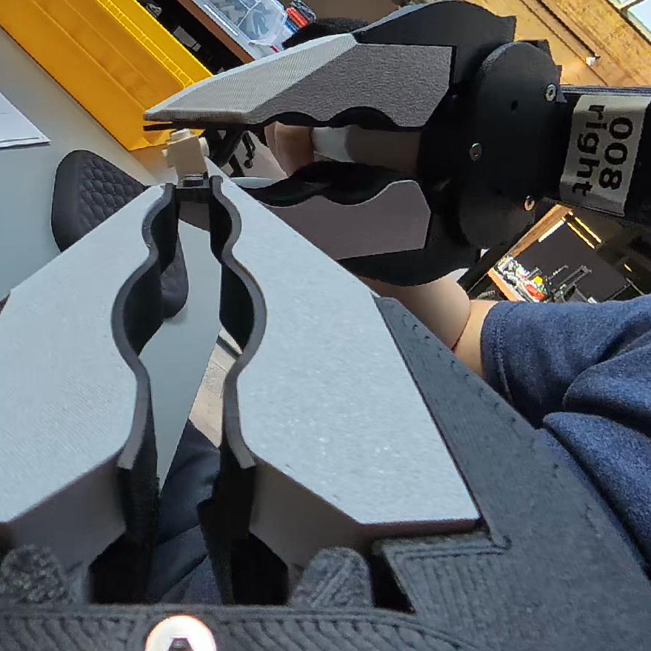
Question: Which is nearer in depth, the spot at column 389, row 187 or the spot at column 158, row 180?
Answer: The spot at column 389, row 187.

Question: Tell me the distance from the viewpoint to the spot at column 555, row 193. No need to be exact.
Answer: Approximately 10 inches.

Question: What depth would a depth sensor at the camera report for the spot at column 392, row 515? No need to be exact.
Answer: Approximately 3 inches.

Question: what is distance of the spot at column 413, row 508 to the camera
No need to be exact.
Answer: Approximately 3 inches.

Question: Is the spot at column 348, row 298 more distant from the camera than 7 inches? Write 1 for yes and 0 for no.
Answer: 0

